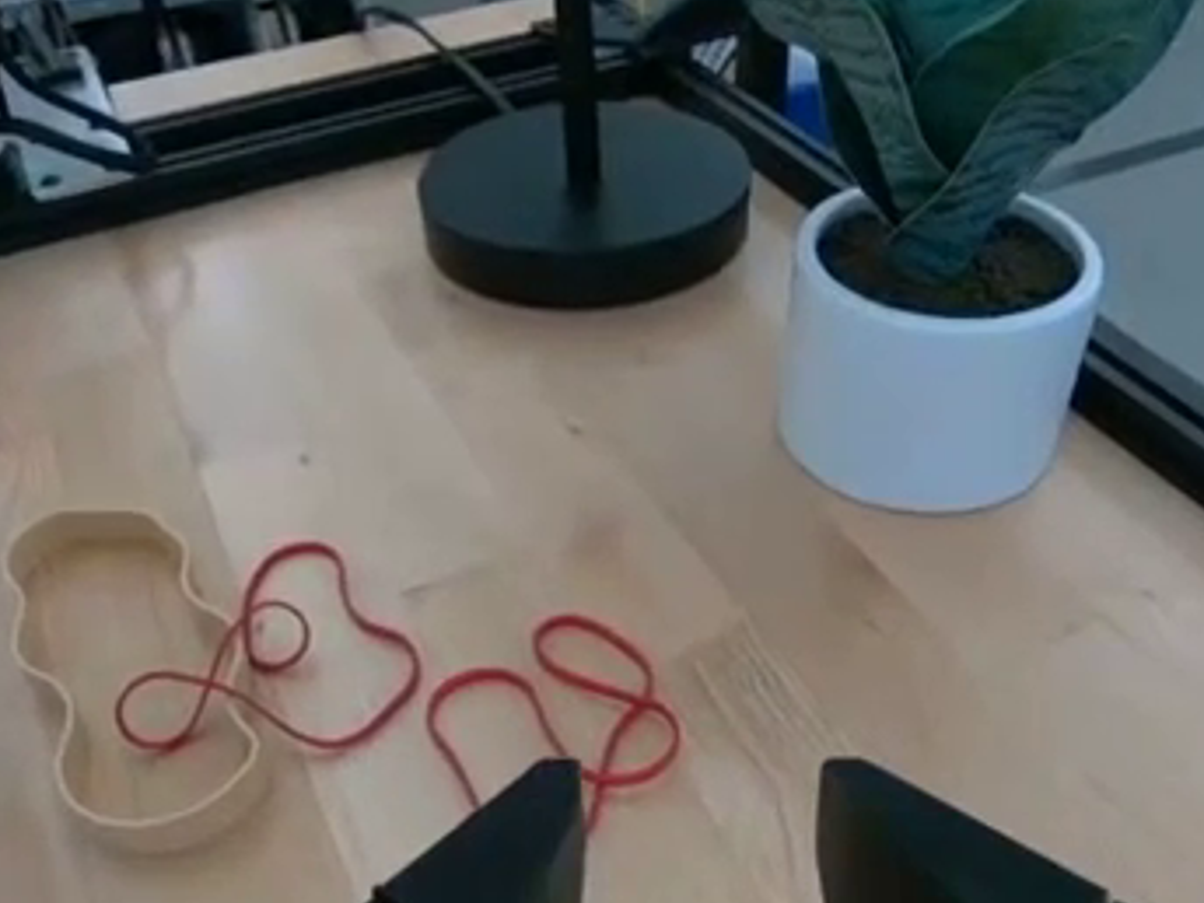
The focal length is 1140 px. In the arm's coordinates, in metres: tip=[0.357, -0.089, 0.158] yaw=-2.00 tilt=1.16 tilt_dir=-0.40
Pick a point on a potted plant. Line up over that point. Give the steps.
Potted plant: pixel (981, 61)
Going straight down, the gripper lands: below the picture
Gap right in the picture ≈ 0.091 m
Gap up in the picture ≈ 0.245 m
Picture right, in the arm's axes = (cos(yaw), sin(yaw)) = (cos(-2.00), sin(-2.00)) = (-0.416, -0.909)
Picture up, in the arm's axes = (-sin(yaw), cos(yaw)) = (0.909, -0.416)
Move = gap right × picture right + gap up × picture up = 0.091 × (-0.416, -0.909) + 0.245 × (0.909, -0.416) = (0.185, -0.185) m
Goal = tip + move = (0.357, -0.089) + (0.185, -0.185) = (0.542, -0.274) m
Length of the move = √(0.185² + (-0.185)²) = 0.262 m
Lined up before moving (within 0.02 m)? 0.262 ≥ 0.02, so no
